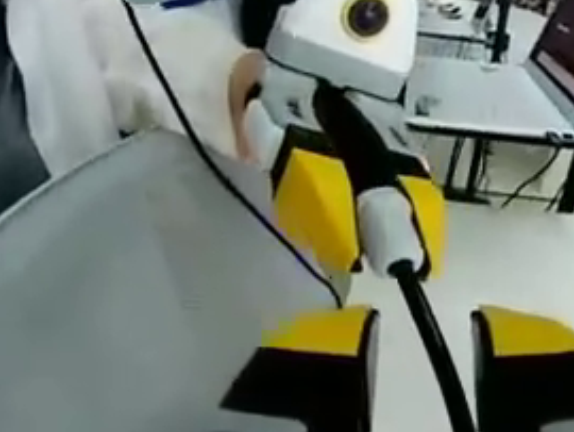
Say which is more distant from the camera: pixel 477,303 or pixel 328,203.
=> I'd go with pixel 477,303.
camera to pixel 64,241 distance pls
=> That's 22 cm.
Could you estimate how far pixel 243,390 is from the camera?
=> Roughly 8 cm from the viewpoint.
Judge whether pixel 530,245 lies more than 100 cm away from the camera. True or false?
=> false
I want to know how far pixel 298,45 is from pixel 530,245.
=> Around 47 cm.
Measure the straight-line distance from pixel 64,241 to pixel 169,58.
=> That's roughly 14 cm.
